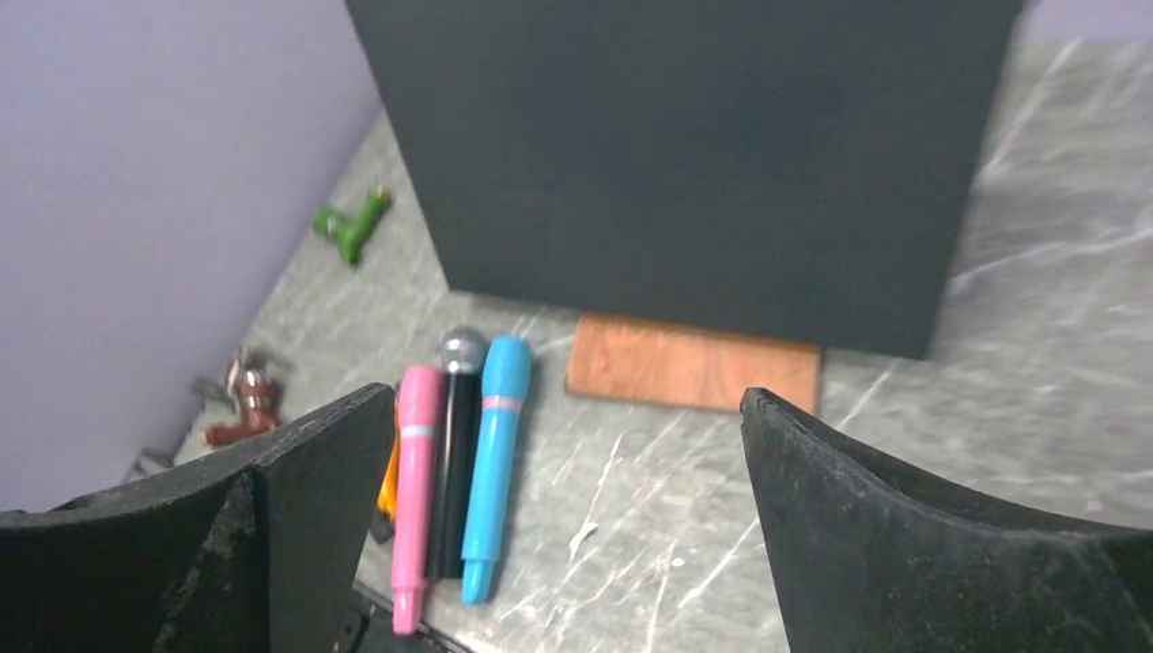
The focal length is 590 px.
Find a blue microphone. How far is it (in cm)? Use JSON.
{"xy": [491, 456], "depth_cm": 52.7}
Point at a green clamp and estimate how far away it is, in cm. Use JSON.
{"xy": [351, 225], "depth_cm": 72.4}
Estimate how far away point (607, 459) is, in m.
0.524
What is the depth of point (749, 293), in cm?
46.9
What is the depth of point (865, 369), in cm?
48.5
